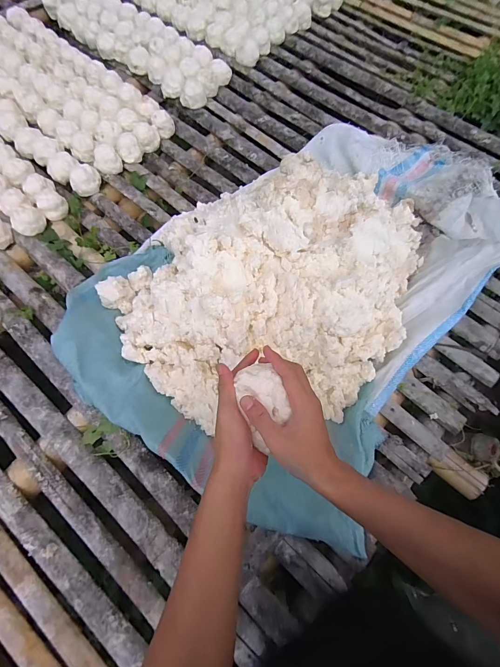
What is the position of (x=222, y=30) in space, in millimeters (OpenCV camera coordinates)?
(-87, -952, 1022)

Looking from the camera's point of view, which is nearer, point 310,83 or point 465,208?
point 465,208

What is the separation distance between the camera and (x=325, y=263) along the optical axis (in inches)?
24.64

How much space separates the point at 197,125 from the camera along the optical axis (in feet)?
3.105

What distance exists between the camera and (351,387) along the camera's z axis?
0.636 meters

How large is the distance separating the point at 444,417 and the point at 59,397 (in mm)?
768

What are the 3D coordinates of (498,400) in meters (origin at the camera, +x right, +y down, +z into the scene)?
(0.871, 0.234, 1.137)

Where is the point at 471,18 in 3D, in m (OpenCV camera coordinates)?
(0.722, -1.025, 1.056)

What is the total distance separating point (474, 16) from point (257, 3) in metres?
0.719

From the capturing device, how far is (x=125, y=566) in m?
0.558

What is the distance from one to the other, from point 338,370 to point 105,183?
0.765 metres

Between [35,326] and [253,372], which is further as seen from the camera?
[35,326]

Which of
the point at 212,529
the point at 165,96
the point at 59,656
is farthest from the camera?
the point at 165,96

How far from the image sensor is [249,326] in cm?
60.7

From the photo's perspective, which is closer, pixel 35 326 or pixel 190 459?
pixel 190 459

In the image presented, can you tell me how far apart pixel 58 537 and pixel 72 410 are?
0.738ft

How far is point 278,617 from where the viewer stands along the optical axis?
20.53 inches

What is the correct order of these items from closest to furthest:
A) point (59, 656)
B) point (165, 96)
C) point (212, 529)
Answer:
point (212, 529), point (59, 656), point (165, 96)

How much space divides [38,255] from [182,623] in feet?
2.616

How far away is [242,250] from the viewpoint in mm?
642

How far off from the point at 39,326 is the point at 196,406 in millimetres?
409

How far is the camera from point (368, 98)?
0.959 m

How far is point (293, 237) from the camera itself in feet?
2.082
